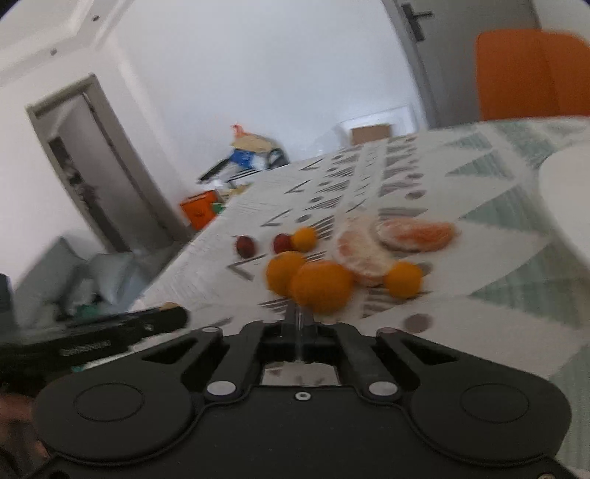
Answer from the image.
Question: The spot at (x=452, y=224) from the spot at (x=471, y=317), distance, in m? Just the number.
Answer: 0.08

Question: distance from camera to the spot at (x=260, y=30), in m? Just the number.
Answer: 1.32

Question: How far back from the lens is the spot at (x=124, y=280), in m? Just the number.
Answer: 1.34

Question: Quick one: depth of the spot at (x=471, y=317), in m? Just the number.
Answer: 0.14

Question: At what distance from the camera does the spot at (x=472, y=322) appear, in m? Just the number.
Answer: 0.13

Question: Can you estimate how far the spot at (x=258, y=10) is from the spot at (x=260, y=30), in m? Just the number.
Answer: 0.14

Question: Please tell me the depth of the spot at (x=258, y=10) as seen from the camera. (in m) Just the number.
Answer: 1.22

